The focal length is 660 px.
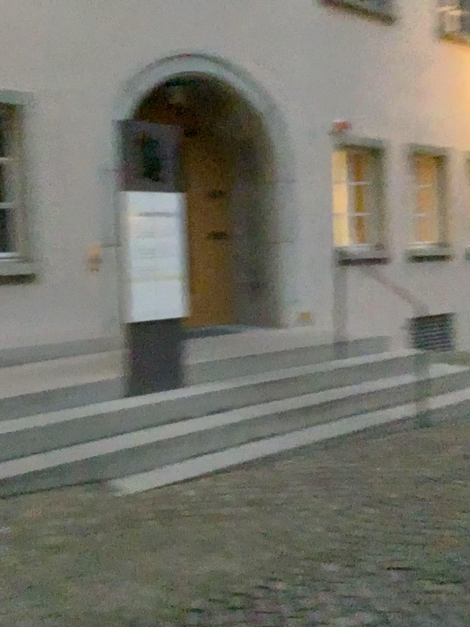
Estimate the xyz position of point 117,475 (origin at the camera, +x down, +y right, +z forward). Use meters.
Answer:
(0.97, -0.71, 4.03)

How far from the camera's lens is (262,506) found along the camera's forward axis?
12.3 ft

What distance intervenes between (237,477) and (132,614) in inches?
65.2

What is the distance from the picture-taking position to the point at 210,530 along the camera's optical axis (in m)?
3.39

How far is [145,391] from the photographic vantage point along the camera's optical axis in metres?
4.92

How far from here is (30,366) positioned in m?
4.62

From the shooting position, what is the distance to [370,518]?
3.65 meters

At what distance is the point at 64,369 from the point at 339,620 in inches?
106

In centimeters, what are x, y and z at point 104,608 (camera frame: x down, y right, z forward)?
(113, -50, 261)

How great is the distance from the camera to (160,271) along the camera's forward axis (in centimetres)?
497

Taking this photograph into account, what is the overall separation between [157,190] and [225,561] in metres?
2.79

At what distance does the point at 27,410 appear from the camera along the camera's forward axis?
4339 mm

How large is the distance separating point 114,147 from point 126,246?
75cm

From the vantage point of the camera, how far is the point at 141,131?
4823 mm

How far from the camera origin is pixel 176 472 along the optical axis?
417 centimetres

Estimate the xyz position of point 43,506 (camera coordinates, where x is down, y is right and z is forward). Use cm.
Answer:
(101, -101, 353)
